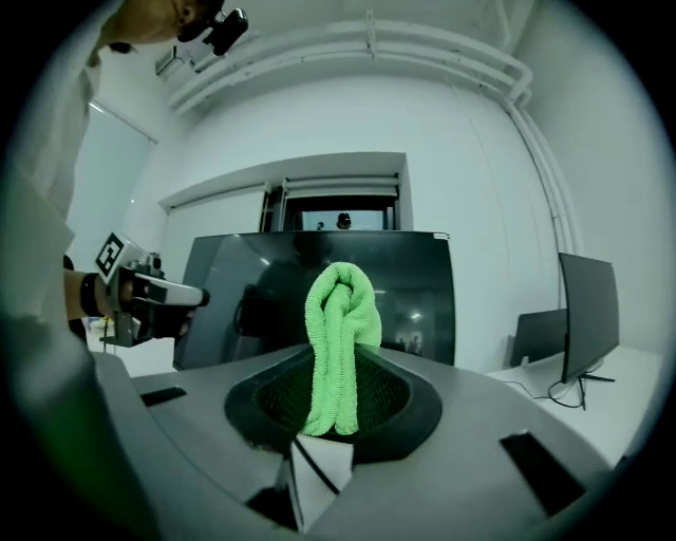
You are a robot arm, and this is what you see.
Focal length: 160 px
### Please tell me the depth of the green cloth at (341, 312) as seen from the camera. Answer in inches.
Depth: 3.9 inches.

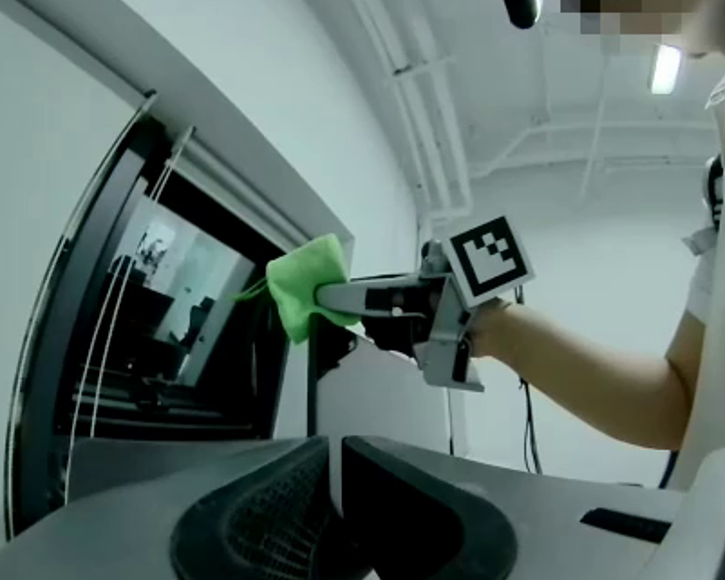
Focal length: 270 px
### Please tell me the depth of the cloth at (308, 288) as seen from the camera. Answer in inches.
Depth: 10.7 inches.

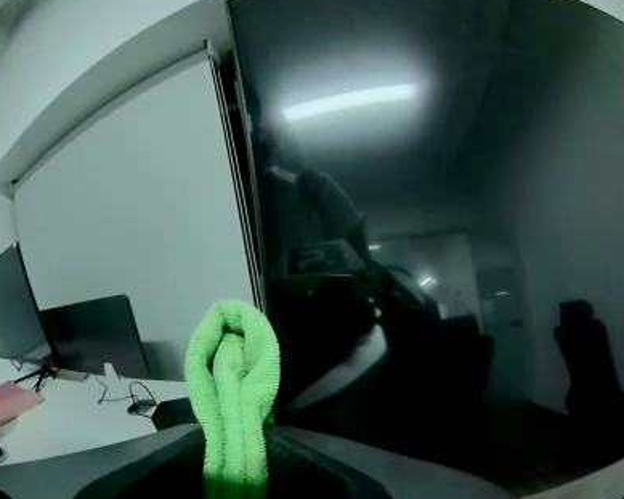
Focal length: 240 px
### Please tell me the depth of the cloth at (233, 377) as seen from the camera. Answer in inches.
Depth: 3.2 inches.

